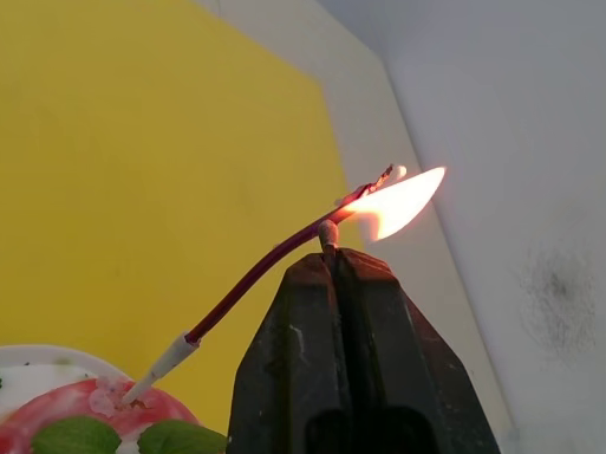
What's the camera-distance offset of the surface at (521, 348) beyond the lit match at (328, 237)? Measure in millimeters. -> about 479 millimetres
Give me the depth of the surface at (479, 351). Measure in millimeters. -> about 594 millimetres
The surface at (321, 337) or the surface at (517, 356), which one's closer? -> the surface at (321, 337)
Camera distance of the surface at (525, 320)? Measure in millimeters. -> about 584 millimetres
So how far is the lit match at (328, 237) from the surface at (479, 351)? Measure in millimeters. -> about 561 millimetres
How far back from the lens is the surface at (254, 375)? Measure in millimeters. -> about 65 millimetres
